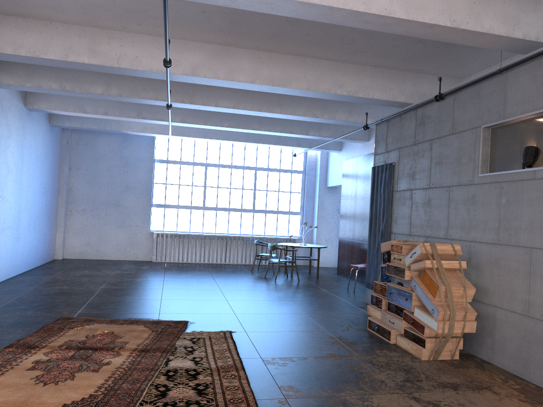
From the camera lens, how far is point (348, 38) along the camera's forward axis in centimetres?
635

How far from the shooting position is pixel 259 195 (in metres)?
14.6

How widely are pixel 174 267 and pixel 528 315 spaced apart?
9.54 metres

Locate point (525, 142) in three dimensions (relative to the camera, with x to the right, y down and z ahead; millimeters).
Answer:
(2523, -772, 5070)

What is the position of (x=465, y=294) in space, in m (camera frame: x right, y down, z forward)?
(1.90, 0.89, 5.14)

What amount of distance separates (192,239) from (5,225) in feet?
18.3

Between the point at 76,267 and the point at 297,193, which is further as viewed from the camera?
the point at 297,193

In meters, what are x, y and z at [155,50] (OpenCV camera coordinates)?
(-1.94, -2.32, 6.65)

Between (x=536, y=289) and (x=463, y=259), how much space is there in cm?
124

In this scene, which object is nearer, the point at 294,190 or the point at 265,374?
the point at 265,374

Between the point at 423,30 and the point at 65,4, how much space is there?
429cm

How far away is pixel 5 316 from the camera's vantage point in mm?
6210

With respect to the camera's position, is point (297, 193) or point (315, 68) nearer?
point (315, 68)

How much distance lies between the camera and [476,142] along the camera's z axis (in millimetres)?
5710

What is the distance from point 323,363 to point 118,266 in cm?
864

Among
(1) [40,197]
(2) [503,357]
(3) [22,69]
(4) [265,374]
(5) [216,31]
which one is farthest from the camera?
(1) [40,197]

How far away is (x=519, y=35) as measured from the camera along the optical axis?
189 inches

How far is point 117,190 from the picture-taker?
1351 cm

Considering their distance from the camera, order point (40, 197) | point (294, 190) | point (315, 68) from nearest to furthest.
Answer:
point (315, 68), point (40, 197), point (294, 190)

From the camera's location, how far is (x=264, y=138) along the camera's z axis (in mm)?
12917

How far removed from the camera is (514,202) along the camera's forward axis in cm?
503

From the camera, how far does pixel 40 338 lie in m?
5.14

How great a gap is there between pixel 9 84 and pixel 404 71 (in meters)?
6.54
